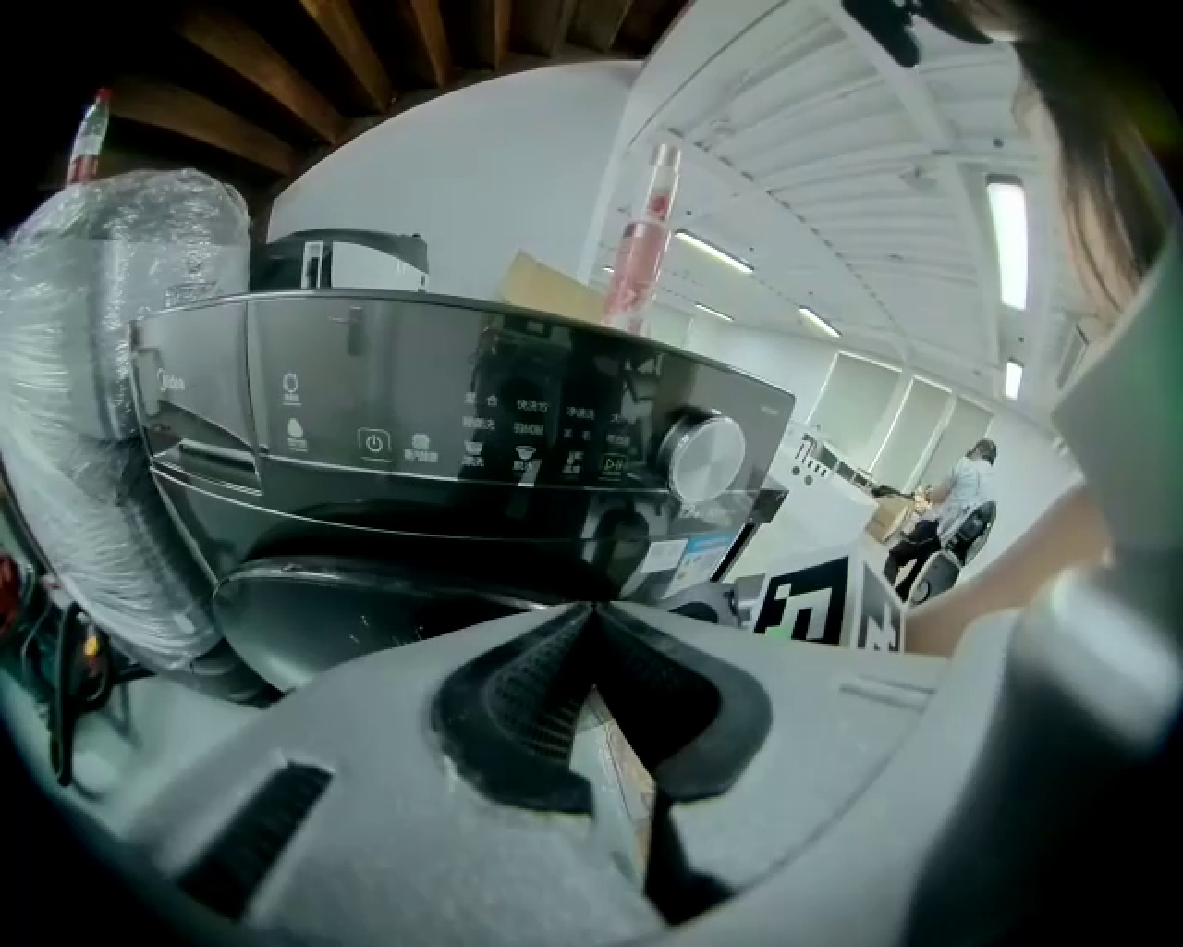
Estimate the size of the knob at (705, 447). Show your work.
Actual span ≈ 5.9 cm
Opposite edges: (675, 494), (726, 417)
Apparent span = √((726 - 675)² + (494 - 417)²) = 92 px
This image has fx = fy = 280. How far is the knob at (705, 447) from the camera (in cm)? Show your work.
Depth = focal length × actual span / apparent span = 280 × 5.9 / 92 = 18.0 cm
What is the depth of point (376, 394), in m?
0.118
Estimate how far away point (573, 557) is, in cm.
20.0
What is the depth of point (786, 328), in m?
4.852
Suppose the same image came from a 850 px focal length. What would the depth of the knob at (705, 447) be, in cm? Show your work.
Depth = focal length × actual span / apparent span = 850 × 5.9 / 92 = 54.5 cm
